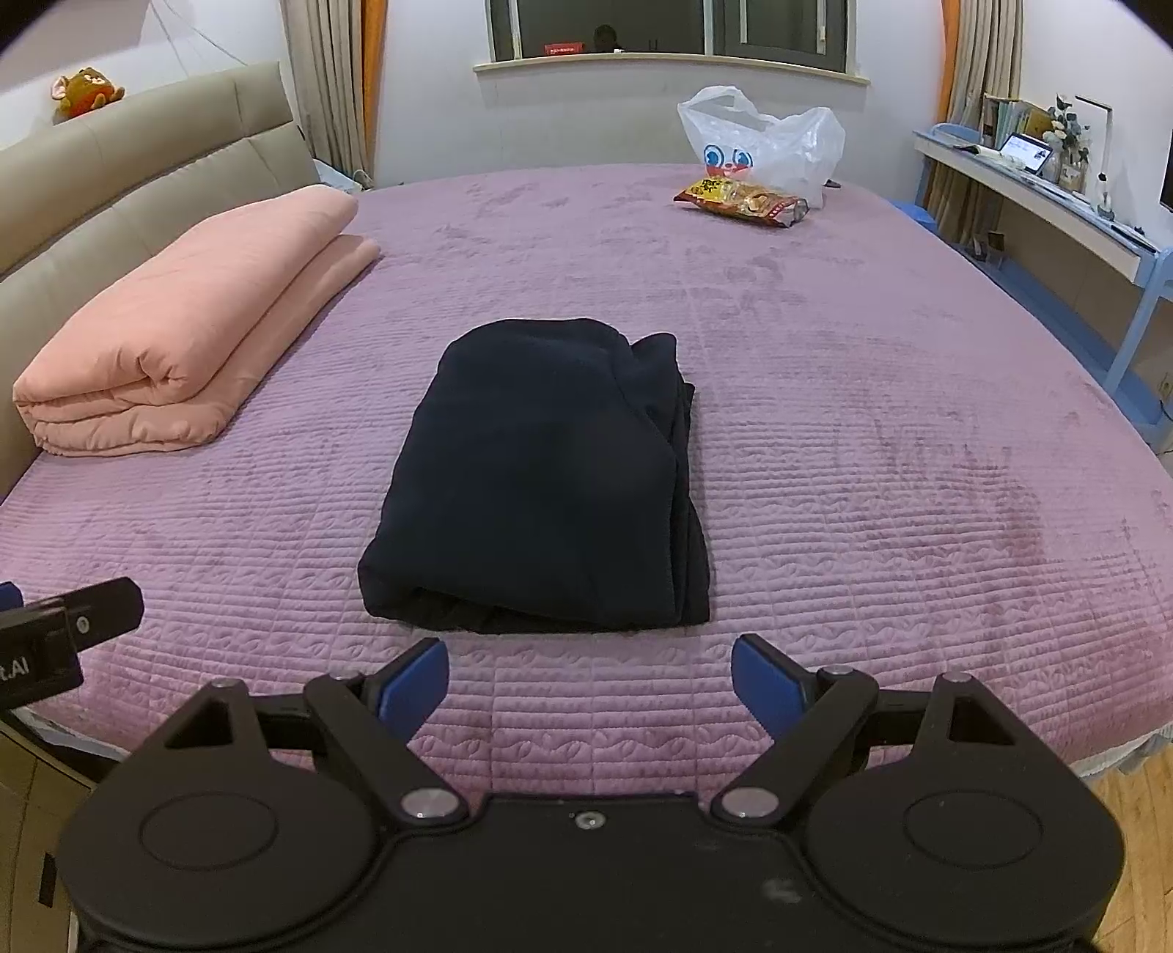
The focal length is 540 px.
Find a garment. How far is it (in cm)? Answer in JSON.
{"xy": [543, 476], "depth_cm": 38.7}
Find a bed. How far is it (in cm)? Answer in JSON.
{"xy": [879, 441], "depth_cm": 50.1}
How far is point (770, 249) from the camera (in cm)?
87.7
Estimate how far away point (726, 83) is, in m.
1.65
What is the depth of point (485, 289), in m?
0.78
